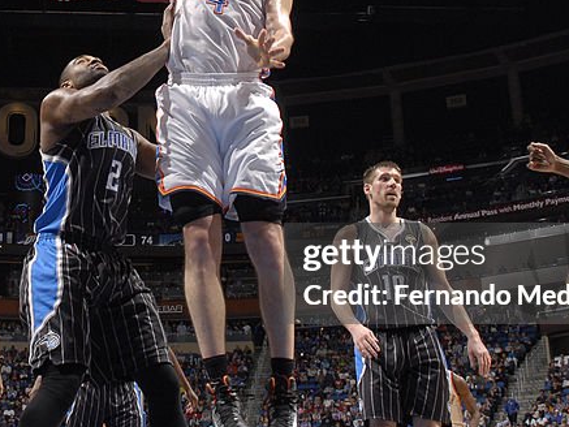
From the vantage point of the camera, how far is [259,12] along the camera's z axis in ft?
15.3

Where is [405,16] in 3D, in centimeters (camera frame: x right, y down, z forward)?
(310, -510, 2532)

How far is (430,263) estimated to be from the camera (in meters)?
6.85

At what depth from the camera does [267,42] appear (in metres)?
4.26

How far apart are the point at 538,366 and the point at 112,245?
2338 cm

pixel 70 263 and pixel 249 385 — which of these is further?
pixel 249 385

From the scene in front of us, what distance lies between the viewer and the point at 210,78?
4472 mm

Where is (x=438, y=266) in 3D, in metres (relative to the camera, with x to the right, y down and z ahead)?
(1.06, 0.36, 7.05)

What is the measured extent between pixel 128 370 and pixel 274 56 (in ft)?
5.31

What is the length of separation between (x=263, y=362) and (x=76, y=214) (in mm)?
24825

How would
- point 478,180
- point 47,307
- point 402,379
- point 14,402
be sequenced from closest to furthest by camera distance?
point 47,307
point 402,379
point 14,402
point 478,180

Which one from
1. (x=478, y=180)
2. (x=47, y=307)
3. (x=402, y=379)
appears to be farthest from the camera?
(x=478, y=180)

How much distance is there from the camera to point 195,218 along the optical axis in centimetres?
429

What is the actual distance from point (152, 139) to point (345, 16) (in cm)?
753

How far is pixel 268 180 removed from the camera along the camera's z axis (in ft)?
14.2

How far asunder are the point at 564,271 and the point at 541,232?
1516 millimetres

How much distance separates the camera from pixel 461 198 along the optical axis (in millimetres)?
30813

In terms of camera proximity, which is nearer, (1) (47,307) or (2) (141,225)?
(1) (47,307)

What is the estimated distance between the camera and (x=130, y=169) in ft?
16.4

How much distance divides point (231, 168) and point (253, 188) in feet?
0.50

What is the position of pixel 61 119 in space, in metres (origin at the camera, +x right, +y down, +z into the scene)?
(-1.08, -0.46, 4.61)

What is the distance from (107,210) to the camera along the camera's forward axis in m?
4.74
